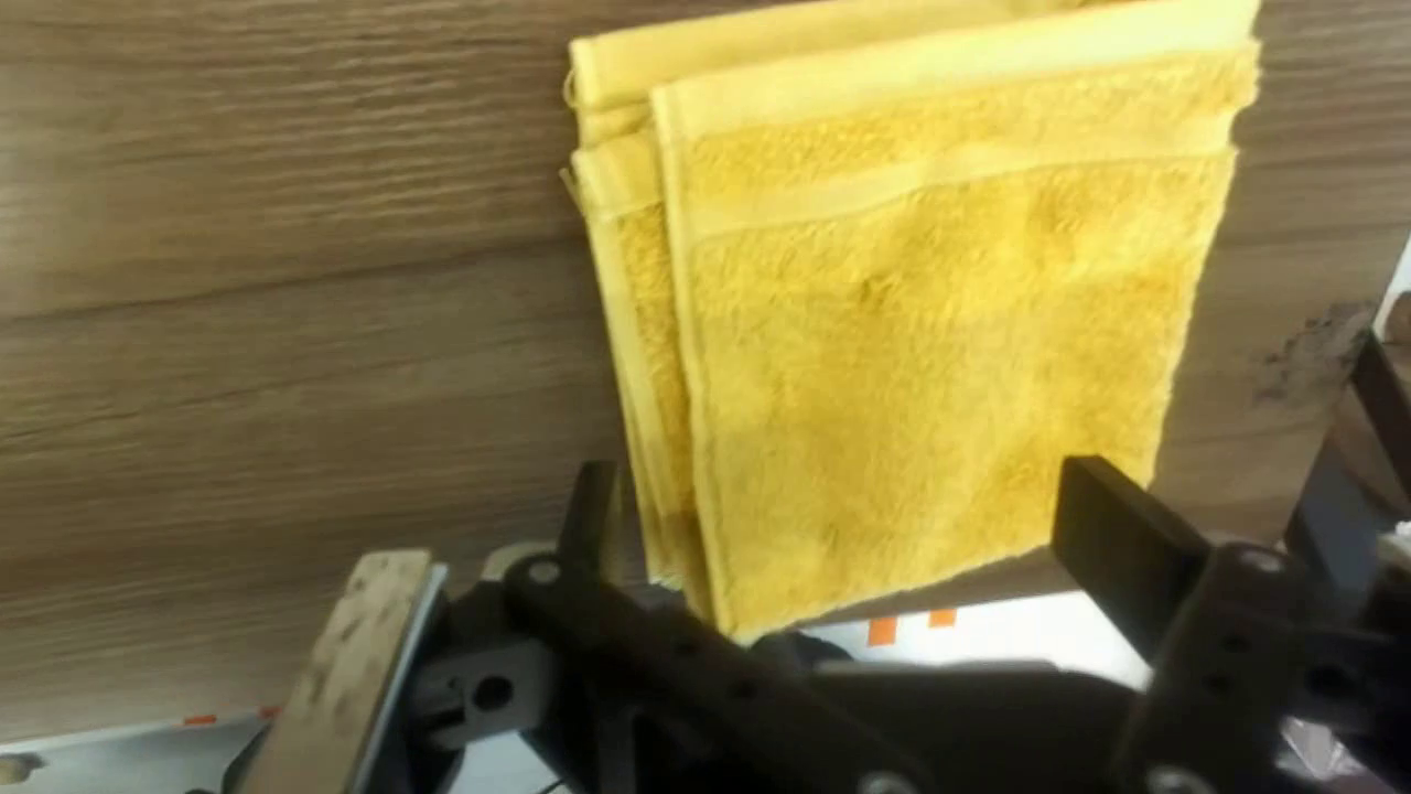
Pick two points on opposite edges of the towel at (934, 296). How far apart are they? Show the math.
Actual size ≈ 16.9 cm
Opposite edges: (613, 346), (1205, 254)
Apparent size = √((1205 − 613)² + (346 − 254)²) = 599 px
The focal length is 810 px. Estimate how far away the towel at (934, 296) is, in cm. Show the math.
Distance from the camera = focal length × actual size / apparent size = 810 × 16.9 / 599 = 22.9 cm
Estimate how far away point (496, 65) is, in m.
0.194
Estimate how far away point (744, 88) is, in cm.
19.0
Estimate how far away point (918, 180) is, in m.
0.206
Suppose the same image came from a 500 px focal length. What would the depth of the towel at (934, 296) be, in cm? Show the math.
Distance from the camera = focal length × actual size / apparent size = 500 × 16.9 / 599 = 14.1 cm
